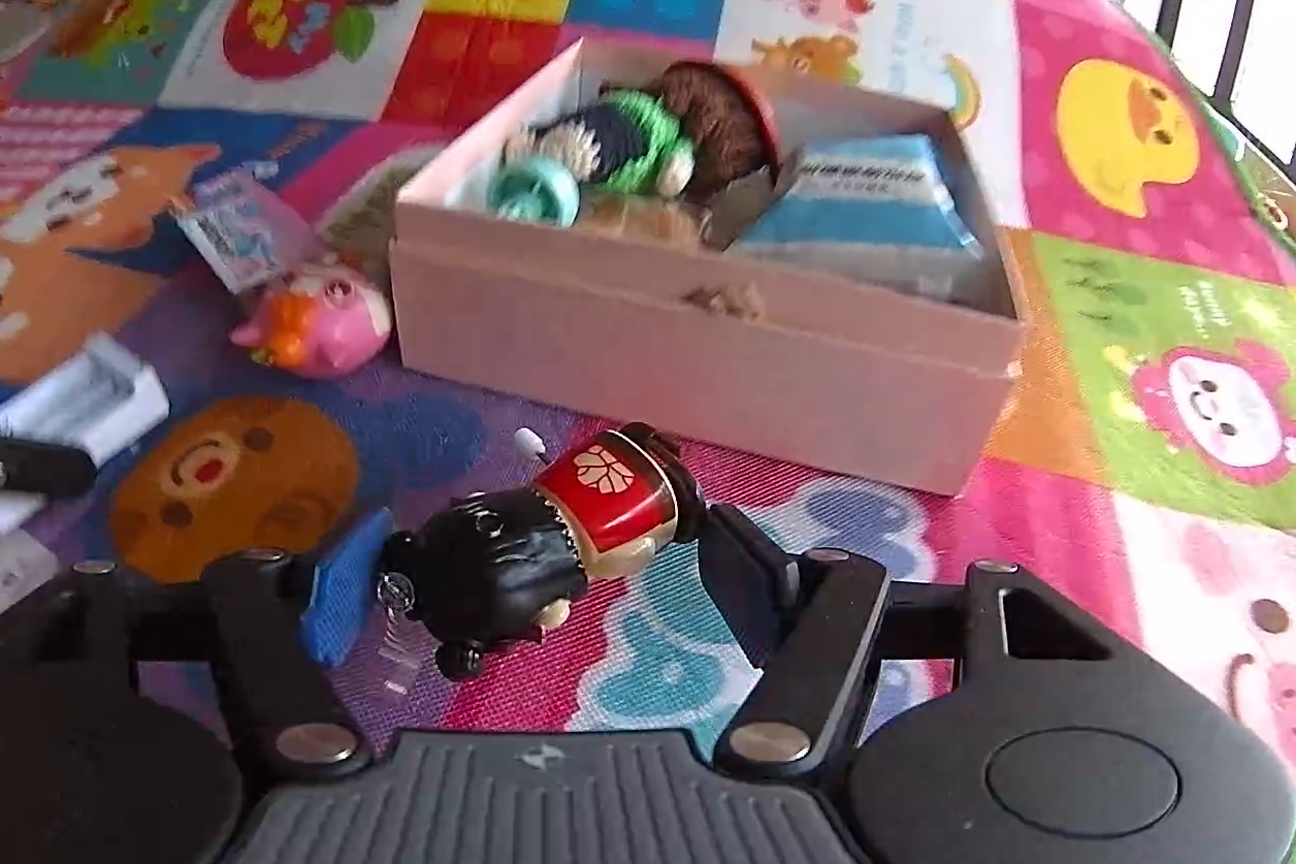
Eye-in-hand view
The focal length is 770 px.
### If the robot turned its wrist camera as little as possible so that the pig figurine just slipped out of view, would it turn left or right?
right

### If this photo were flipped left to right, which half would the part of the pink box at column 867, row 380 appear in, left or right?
left

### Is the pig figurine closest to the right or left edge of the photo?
left

